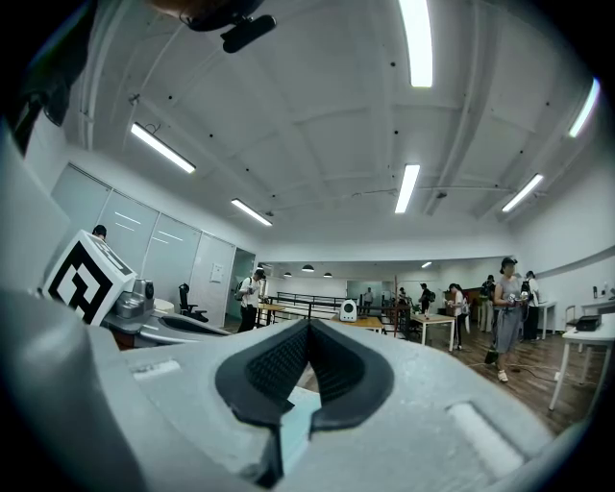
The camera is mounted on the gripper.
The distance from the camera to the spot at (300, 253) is 433 centimetres.
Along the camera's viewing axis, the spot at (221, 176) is 295 centimetres out.
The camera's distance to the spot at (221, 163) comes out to 260 centimetres.
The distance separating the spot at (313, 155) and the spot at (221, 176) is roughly 223 centimetres.
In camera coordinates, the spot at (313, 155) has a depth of 246 centimetres.
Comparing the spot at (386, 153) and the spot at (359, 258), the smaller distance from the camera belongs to the spot at (386, 153).
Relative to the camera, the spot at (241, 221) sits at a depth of 422 centimetres.
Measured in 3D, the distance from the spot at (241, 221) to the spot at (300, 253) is 207 centimetres.
